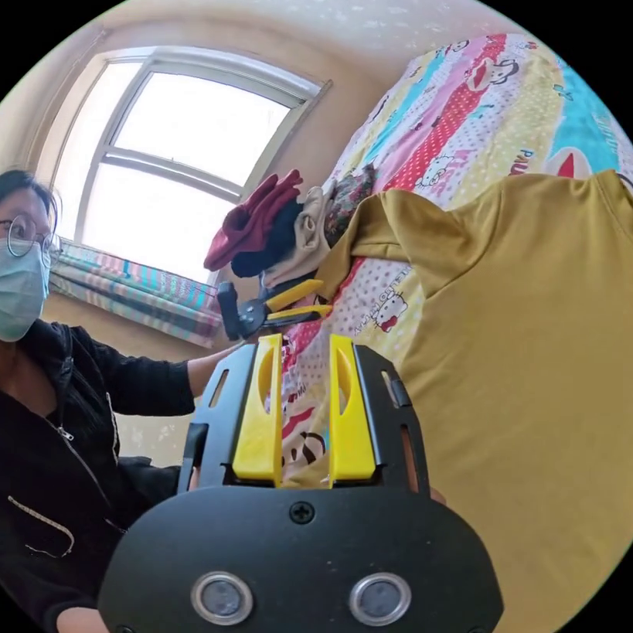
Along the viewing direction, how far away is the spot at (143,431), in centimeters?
~97.2 cm
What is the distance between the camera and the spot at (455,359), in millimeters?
~204 mm
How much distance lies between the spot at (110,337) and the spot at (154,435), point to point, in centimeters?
~74.4 cm
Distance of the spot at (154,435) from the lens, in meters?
~1.001 m
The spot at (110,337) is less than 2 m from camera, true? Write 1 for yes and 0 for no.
1
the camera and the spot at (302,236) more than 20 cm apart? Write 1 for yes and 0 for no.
1
